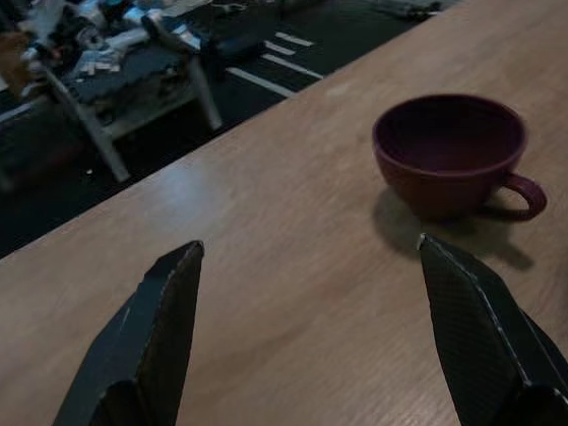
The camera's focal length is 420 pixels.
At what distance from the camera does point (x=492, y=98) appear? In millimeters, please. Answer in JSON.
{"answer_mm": 376}
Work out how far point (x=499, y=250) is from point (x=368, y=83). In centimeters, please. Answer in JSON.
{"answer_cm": 24.3}
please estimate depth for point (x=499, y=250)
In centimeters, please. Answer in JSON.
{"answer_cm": 26.6}
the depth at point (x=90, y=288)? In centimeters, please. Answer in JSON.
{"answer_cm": 29.5}
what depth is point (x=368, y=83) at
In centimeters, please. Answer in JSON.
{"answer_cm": 44.1}
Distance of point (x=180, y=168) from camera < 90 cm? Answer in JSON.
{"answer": true}
